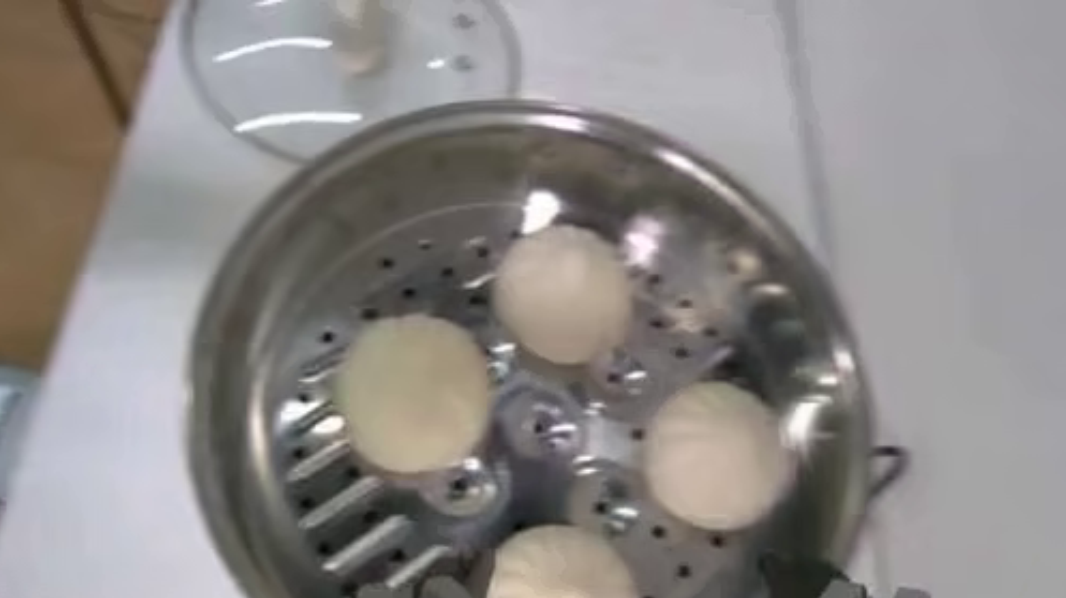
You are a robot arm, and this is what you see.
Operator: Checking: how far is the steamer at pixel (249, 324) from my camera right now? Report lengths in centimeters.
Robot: 31.6 cm
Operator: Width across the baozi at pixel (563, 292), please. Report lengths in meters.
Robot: 0.075 m
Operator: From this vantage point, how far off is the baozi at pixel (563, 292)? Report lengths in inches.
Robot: 14.3 in
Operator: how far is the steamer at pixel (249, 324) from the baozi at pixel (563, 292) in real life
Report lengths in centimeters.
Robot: 14.9 cm
